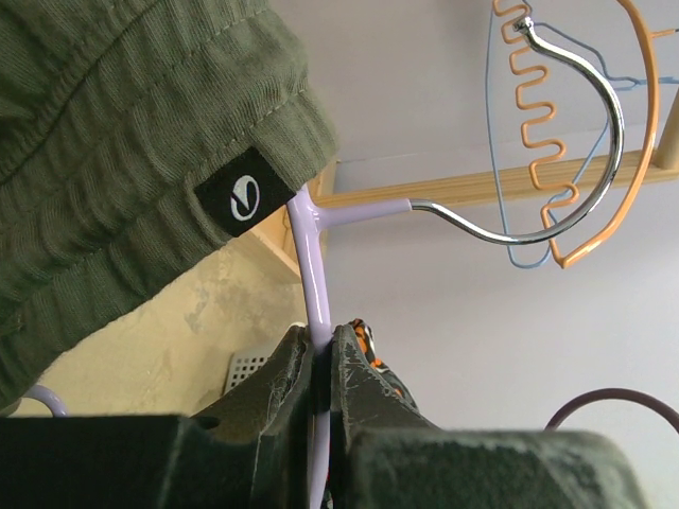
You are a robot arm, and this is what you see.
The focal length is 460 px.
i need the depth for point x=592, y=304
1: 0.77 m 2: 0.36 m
1
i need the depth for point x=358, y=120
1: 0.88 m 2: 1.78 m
1
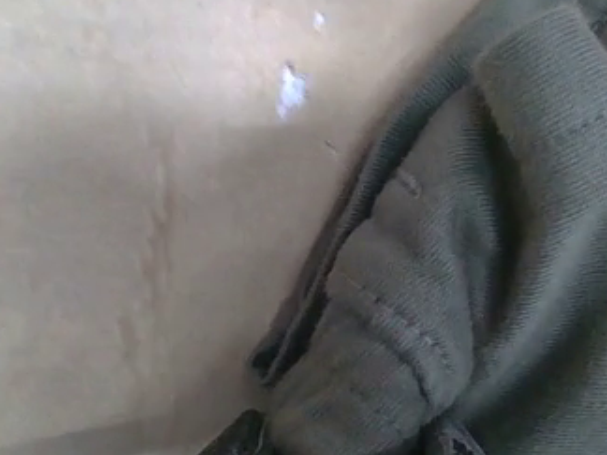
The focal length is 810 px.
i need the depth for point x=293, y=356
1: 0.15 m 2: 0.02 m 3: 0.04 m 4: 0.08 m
1
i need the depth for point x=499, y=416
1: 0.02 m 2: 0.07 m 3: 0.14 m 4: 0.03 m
3
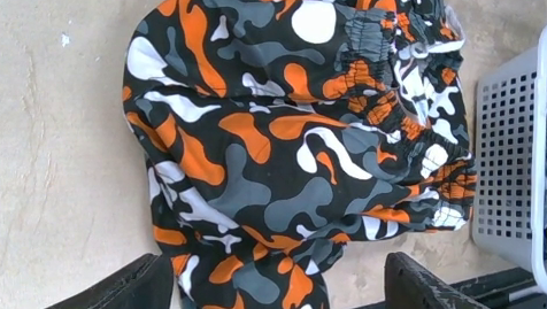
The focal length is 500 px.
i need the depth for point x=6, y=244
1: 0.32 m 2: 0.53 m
1
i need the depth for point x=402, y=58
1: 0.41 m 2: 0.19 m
1
